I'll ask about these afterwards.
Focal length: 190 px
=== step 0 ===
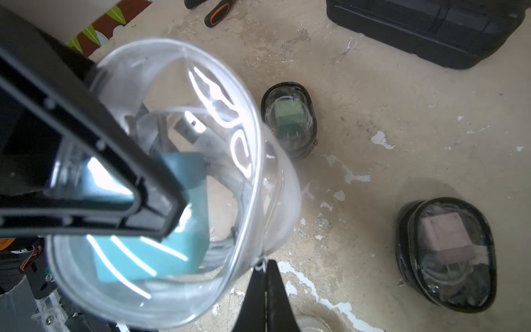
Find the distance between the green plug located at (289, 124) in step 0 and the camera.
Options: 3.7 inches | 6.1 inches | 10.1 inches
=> 10.1 inches
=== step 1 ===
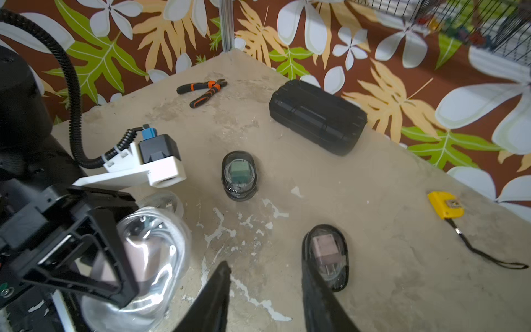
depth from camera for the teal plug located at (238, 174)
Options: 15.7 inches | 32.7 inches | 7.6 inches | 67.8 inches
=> 15.7 inches
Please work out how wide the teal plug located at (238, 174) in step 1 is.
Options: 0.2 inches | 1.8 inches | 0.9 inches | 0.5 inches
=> 1.8 inches
